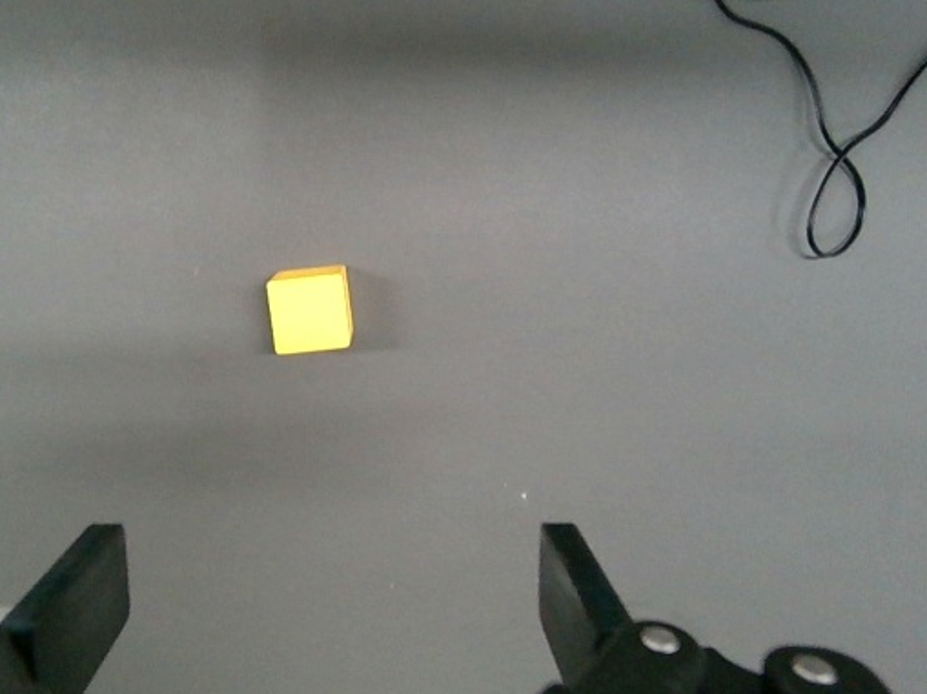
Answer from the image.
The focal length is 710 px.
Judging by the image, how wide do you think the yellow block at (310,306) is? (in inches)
The yellow block at (310,306) measures 2.1 inches across.
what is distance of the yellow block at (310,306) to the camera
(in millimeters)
The z-distance from the camera to the yellow block at (310,306) is 463 millimeters.
